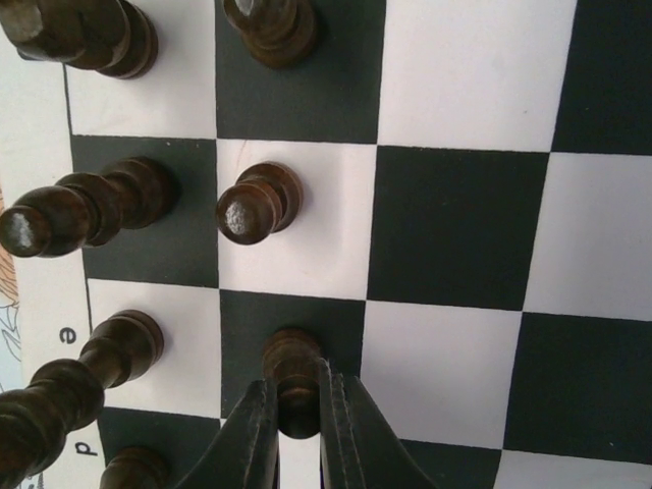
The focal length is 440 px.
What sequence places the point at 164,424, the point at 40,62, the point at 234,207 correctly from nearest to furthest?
the point at 234,207 < the point at 40,62 < the point at 164,424

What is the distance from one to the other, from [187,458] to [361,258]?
0.256 ft

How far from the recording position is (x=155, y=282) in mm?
111

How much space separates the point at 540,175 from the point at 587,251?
2.1 centimetres

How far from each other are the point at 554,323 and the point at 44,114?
133mm

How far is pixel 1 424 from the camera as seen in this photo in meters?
0.07

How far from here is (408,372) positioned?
0.367 feet

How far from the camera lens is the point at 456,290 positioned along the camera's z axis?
106 mm

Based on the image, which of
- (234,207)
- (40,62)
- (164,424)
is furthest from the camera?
(164,424)

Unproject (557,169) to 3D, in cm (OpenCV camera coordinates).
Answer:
(5.0, -1.6, 9.8)

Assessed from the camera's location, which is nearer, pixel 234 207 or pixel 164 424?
pixel 234 207

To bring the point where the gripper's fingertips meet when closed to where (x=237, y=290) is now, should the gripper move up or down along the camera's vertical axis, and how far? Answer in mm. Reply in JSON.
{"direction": "up", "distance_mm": 23}

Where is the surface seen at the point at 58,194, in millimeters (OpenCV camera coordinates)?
(-45, -9, 71)

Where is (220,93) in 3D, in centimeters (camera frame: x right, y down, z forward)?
(-2.4, -3.4, 9.8)

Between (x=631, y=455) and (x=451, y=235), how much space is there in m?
0.07

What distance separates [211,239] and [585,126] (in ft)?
0.29

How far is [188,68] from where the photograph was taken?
0.10 m

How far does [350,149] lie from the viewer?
0.10 metres

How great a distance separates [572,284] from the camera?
0.10 meters

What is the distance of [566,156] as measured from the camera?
0.10m

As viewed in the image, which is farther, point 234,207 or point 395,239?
point 395,239

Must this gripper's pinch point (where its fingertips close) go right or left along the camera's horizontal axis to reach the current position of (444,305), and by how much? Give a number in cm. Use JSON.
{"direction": "right", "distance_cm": 3.3}

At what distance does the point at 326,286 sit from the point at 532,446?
68 mm

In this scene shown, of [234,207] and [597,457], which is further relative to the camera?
[597,457]

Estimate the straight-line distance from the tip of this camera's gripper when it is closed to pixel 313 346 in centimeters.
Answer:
1.5

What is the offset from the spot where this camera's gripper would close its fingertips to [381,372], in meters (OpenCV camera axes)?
(0.018, -0.002, 0.018)

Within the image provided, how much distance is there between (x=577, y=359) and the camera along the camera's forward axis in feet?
0.36
